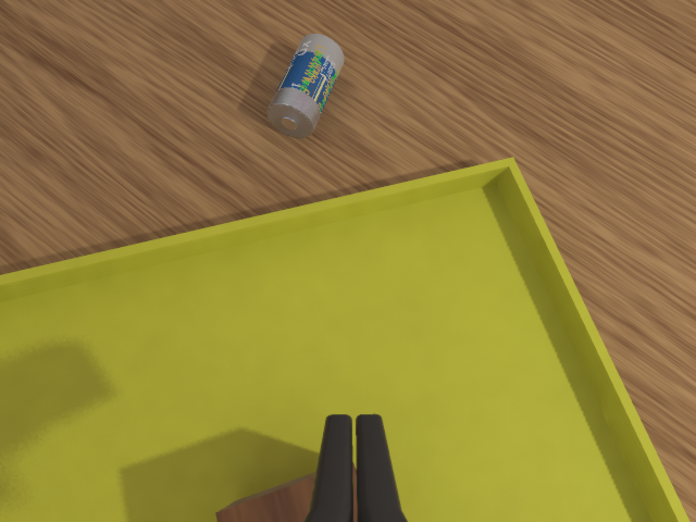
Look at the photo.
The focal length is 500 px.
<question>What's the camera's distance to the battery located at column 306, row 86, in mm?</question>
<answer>Approximately 250 mm.</answer>
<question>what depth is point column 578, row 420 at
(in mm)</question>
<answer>Somewhere near 221 mm.</answer>
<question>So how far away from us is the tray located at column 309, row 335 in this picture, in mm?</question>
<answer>Estimated at 226 mm.</answer>
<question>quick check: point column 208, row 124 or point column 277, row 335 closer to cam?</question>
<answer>Point column 277, row 335 is nearer.</answer>
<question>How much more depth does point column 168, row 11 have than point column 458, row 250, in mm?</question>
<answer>Point column 168, row 11 is 46 mm farther back.</answer>
